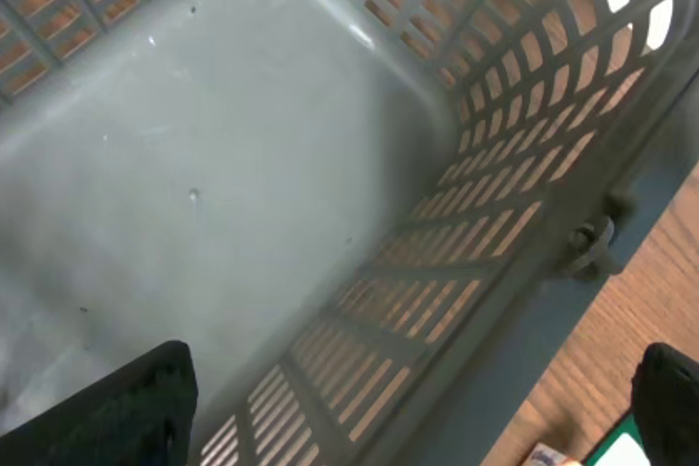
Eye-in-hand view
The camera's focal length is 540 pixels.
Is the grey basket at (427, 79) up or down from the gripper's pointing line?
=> Down.
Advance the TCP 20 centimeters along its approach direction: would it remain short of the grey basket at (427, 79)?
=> Yes.
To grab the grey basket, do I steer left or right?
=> Right.
